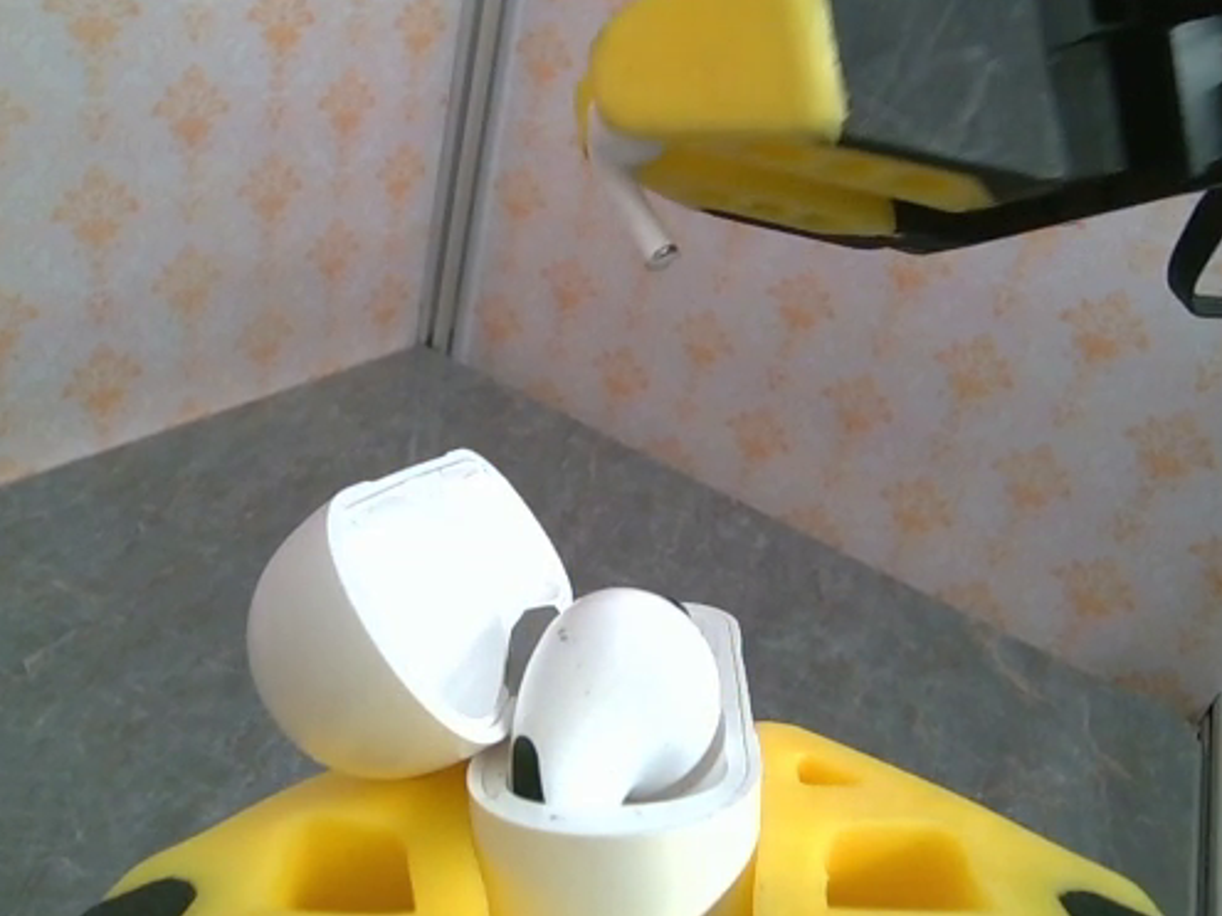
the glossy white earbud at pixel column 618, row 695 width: 15 mm
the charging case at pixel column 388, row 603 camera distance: 69 mm
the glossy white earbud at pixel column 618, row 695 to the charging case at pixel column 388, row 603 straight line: 18 mm
